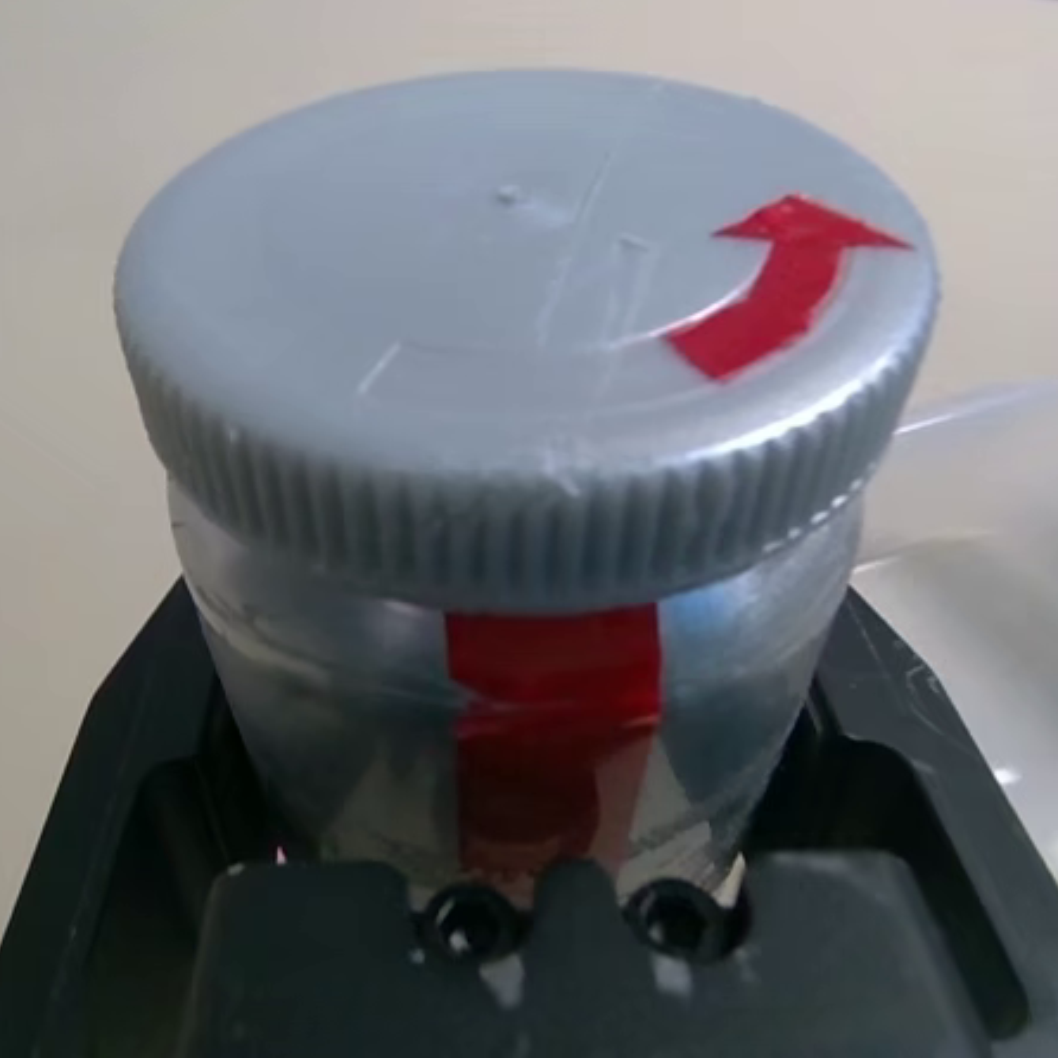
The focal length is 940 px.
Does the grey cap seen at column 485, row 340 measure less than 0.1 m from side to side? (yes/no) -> yes
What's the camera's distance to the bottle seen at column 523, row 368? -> 0.057 m
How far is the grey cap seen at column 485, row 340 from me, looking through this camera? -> 0.059 m
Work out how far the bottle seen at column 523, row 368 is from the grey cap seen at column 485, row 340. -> 0.004 m
